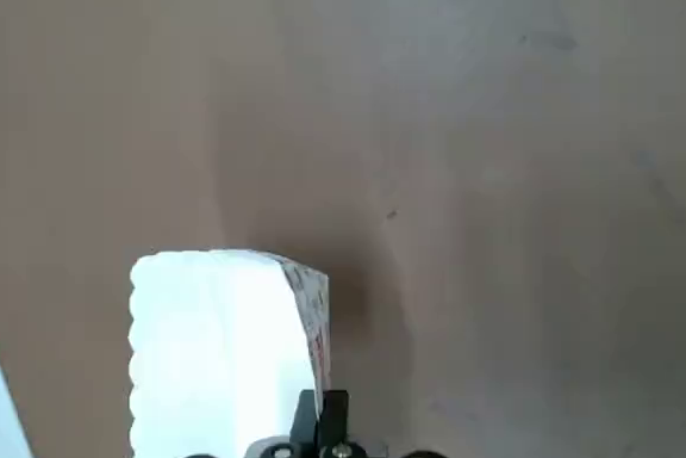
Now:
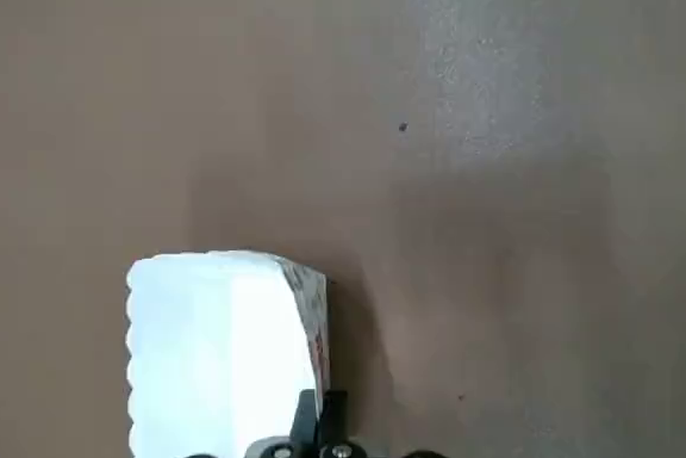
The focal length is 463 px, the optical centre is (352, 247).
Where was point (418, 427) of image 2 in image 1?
[408, 424]
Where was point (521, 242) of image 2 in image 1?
[483, 298]
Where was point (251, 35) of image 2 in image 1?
[270, 127]
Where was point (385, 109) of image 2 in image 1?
[382, 195]
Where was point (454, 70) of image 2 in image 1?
[436, 172]
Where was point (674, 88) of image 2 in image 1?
[590, 199]
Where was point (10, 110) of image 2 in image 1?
[40, 167]
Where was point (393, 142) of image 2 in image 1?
[389, 221]
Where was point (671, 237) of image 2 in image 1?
[585, 298]
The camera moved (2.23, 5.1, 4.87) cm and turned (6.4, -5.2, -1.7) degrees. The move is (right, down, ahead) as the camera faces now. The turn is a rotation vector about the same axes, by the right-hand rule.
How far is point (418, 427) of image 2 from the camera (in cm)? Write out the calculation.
Same point in image 1: (408, 424)
Lens distortion: small
Without the rotation = (408, 424) rotated by (-6.4, 5.2, 1.7) degrees = (449, 492)
Parallax in y = 492 - 427 = 65 px
Pixels from centre = 492 - 247 = 245 px
Depth = (focal length × move down - pixels from centre × move ahead) / parallax = (463 × 5.1 - 245 × 4.87) / 65 = (2361.3 - 1193.15) / 65 = 1168.15 / 65 = 18.0 cm
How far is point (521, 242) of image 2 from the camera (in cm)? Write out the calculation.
Same point in image 1: (483, 298)
Lens distortion: small
Without the rotation = (483, 298) rotated by (-6.4, 5.2, 1.7) degrees = (530, 358)
Parallax in y = 358 - 242 = 116 px
Pixels from centre = 358 - 247 = 111 px
Depth = (focal length × move down - pixels from centre × move ahead) / parallax = (463 × 5.1 - 111 × 4.87) / 116 = (2361.3 - 540.57) / 116 = 1820.73 / 116 = 15.7 cm
